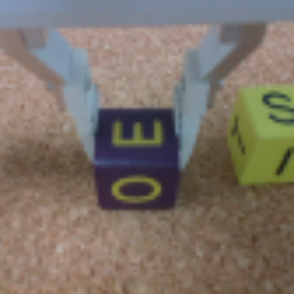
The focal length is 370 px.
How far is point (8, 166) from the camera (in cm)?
18.5
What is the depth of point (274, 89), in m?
0.176
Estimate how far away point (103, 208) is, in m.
0.168
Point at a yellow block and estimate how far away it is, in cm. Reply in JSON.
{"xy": [260, 134], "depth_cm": 15.8}
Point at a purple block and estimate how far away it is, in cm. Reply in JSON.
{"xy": [134, 162], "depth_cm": 15.4}
